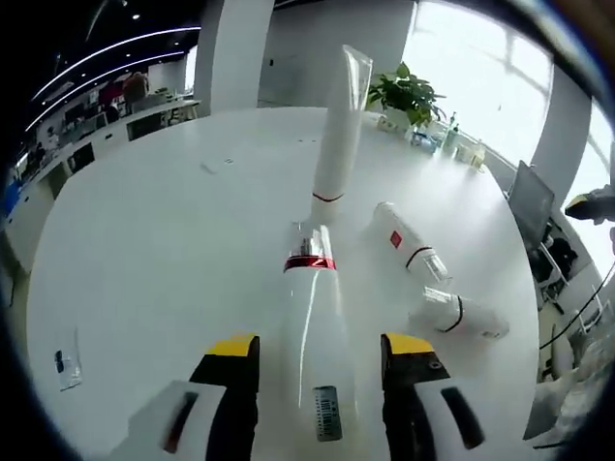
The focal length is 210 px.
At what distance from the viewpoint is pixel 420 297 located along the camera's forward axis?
0.487 feet

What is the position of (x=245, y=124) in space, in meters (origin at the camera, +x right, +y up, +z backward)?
(-0.201, 0.341, -0.573)

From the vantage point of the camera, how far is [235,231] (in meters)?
0.204

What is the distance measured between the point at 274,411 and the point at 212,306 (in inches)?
3.53

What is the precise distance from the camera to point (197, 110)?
6.583ft

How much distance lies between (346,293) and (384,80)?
100.7 centimetres

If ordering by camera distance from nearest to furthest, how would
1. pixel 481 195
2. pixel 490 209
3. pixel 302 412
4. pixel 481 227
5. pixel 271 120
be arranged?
pixel 302 412, pixel 481 227, pixel 490 209, pixel 481 195, pixel 271 120

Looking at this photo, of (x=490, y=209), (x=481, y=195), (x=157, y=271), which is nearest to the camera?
(x=157, y=271)

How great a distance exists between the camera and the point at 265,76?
253.8 cm

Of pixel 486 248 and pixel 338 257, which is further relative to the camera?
pixel 486 248

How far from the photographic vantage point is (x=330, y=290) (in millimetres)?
123

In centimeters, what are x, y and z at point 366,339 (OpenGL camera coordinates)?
(4.4, -8.1, -13.3)

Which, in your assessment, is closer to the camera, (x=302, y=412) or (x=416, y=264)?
(x=302, y=412)

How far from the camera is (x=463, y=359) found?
0.374 ft

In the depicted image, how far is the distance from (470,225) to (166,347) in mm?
455

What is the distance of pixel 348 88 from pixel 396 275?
17.7 centimetres

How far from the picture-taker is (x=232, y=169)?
31.2 cm

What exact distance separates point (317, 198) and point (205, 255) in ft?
0.413

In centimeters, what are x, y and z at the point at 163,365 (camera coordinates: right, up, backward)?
(-10.4, -9.2, -9.3)

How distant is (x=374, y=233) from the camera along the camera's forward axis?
0.747 ft

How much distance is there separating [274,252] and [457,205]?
38.2 cm

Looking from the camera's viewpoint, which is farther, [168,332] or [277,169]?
[277,169]

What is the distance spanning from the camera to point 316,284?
4.88 inches
